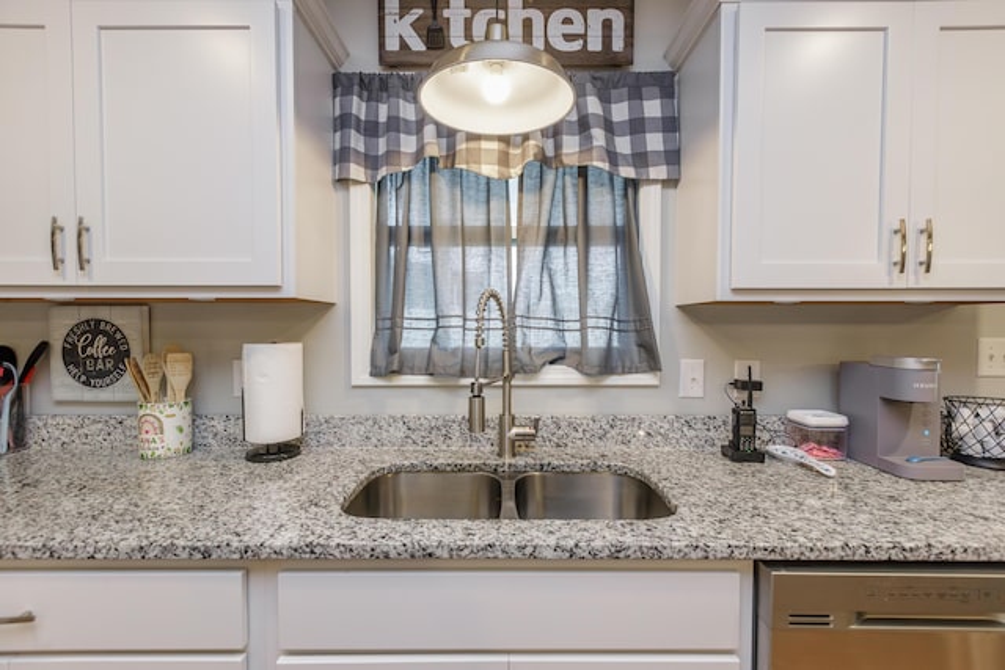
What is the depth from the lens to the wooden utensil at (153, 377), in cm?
135.4
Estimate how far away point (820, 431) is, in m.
1.33
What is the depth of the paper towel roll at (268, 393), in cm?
125.1
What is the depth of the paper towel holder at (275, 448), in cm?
133.9
